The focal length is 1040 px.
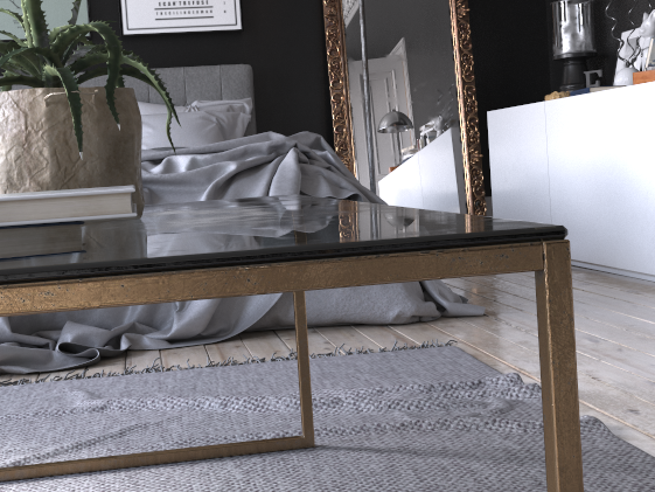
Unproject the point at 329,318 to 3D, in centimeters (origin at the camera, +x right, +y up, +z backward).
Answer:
(1, -27, -392)

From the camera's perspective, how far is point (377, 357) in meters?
3.30

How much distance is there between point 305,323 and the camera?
2.28m

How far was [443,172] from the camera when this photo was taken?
22.5 feet

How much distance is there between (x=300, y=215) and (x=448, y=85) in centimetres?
572

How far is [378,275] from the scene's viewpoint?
83cm

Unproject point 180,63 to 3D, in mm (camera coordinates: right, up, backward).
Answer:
(-955, 1182, -6657)

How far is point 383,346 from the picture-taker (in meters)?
3.51

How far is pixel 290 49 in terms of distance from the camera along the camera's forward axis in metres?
6.78

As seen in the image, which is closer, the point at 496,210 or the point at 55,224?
the point at 55,224

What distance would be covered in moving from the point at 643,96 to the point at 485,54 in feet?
8.56

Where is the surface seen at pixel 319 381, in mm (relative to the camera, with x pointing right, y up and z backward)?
(-24, -388, -2987)

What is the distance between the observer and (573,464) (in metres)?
0.87

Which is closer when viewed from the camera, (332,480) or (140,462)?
(332,480)

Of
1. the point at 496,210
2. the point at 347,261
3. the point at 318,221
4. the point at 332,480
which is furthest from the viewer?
the point at 496,210

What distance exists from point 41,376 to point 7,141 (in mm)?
2073

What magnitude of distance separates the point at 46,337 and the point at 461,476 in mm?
2170

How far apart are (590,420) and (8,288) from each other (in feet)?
5.86

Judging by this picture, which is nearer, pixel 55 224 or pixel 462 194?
pixel 55 224

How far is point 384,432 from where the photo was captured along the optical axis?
2.38m

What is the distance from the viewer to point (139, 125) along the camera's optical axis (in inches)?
59.0

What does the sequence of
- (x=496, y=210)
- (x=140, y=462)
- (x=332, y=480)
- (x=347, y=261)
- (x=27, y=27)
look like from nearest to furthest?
(x=347, y=261) → (x=27, y=27) → (x=332, y=480) → (x=140, y=462) → (x=496, y=210)

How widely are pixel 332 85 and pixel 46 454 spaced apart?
4662mm
